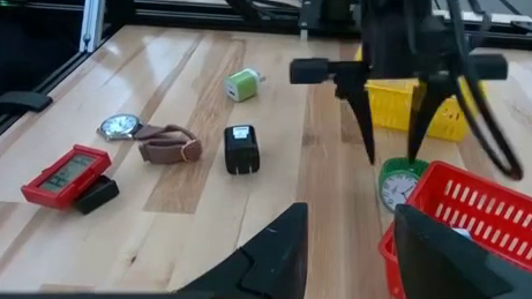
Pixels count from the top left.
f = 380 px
<question>Suppose a calibration error shifted a marker from the brown strap @ (163, 149) to the watch @ (402, 172). In which direction is the shift, left or right?</question>
<answer>right</answer>
<question>If the image were flipped top-to-bottom, would the brown strap @ (163, 149) lie to the right or left of the watch @ (402, 172)?</question>
<answer>left</answer>
